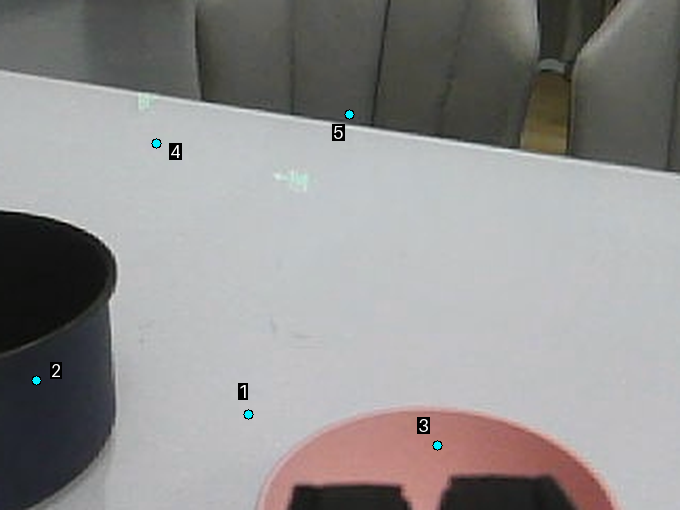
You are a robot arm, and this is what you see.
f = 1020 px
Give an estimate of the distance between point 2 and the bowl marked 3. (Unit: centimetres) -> 16.8 centimetres.
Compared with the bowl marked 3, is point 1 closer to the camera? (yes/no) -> No.
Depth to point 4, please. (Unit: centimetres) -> 93.6 centimetres.
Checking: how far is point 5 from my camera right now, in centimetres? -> 135.1 centimetres.
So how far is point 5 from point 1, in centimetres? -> 85.9 centimetres.
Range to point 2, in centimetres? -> 43.6 centimetres.
